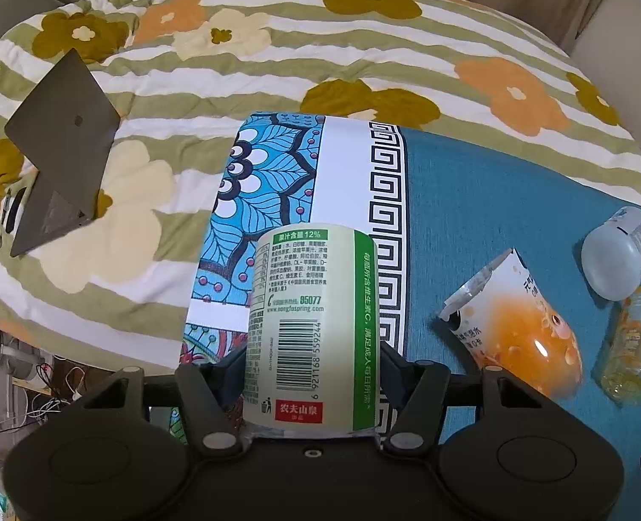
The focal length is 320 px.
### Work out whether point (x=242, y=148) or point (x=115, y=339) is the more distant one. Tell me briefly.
The more distant is point (x=115, y=339).

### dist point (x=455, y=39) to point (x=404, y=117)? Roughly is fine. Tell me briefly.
369 millimeters

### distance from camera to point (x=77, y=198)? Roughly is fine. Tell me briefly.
Close to 354 millimeters.

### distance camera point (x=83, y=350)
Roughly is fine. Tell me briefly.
434 millimeters from the camera.

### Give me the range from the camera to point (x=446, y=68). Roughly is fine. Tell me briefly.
I'd estimate 537 millimeters.

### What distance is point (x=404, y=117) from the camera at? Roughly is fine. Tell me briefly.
482 millimeters, roughly.

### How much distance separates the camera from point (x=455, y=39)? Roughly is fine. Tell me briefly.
The camera is 581 millimeters from point (x=455, y=39).

